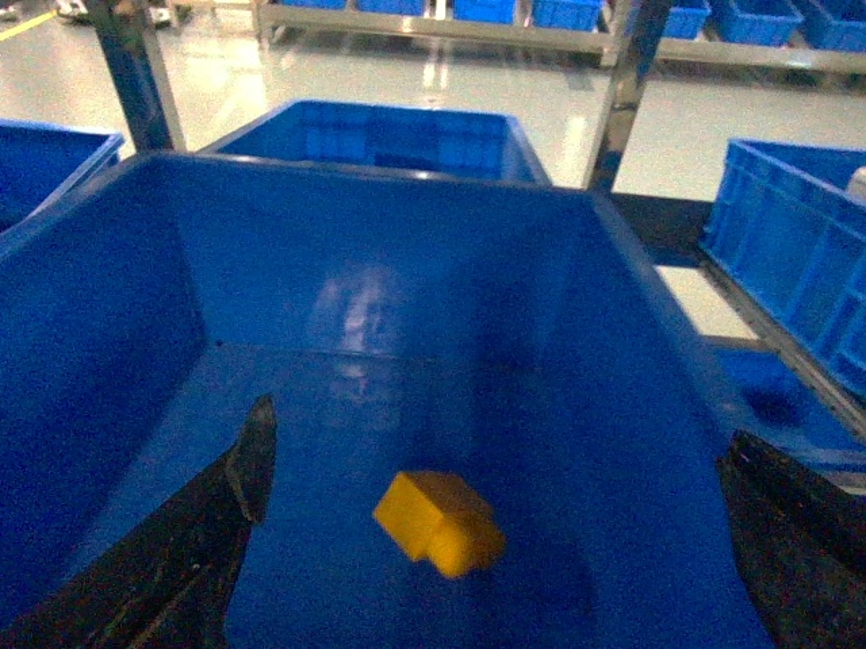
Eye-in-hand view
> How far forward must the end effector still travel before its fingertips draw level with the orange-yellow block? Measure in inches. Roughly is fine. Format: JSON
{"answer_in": 5}
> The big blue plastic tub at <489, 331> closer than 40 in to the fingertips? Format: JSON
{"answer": true}
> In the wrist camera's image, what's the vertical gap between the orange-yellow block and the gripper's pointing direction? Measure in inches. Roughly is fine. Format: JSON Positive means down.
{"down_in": 6}
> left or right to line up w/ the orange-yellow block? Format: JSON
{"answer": "left"}
